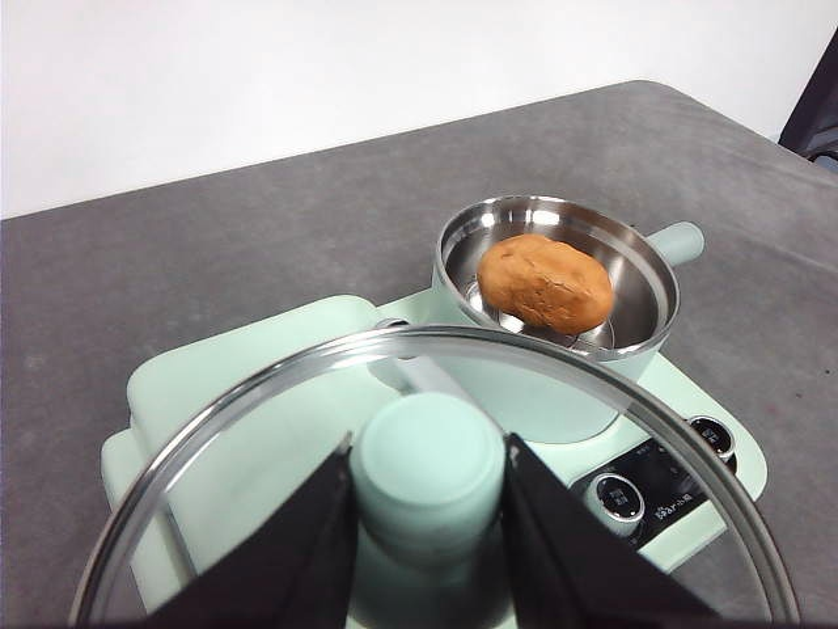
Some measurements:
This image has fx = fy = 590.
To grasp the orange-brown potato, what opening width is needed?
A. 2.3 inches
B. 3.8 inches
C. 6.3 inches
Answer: A
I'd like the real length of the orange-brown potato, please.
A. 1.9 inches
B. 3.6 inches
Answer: B
